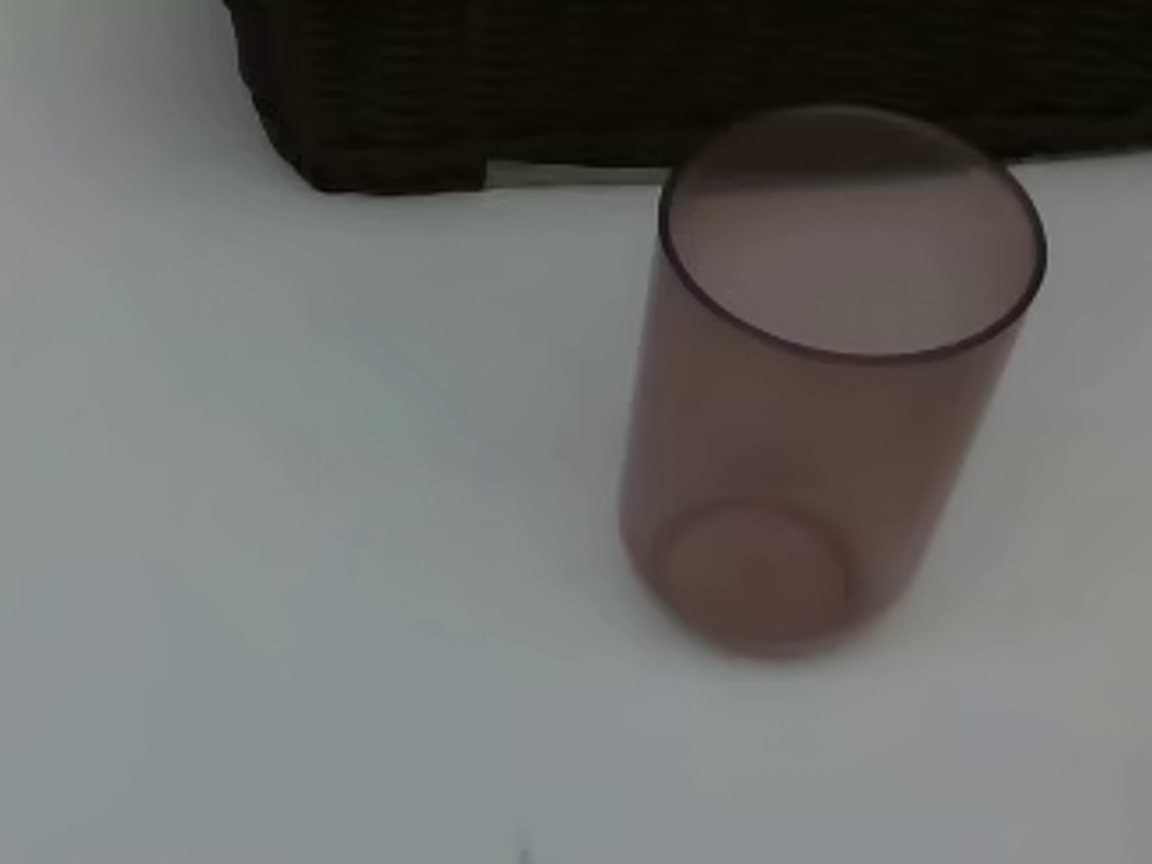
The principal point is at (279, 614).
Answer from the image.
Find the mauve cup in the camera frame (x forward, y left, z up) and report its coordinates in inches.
(16.3, -4.3, 2.6)
